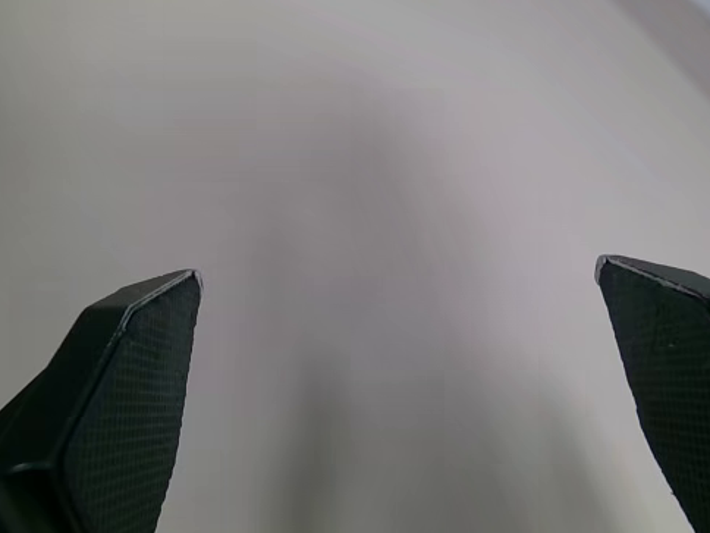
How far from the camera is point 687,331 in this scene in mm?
77

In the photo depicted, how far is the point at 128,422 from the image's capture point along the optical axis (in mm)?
70

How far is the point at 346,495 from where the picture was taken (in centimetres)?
15.2

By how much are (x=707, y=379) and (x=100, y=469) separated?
73mm

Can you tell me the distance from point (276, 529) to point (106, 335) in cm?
8.8

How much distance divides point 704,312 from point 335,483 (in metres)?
0.107

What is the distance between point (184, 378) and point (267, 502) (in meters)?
0.063

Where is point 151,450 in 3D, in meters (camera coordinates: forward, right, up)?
(0.077, -0.027, -0.024)

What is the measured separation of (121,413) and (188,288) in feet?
0.101

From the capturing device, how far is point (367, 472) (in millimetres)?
159

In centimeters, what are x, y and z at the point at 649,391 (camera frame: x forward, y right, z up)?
(8.8, 4.4, -1.9)

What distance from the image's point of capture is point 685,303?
0.254 ft

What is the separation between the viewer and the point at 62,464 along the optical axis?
56mm

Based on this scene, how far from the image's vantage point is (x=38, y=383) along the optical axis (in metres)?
0.063

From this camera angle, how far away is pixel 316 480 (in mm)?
151

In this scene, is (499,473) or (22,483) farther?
(499,473)

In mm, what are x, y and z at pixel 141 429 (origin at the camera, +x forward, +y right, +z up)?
(74, -27, -21)

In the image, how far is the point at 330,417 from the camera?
0.544 feet
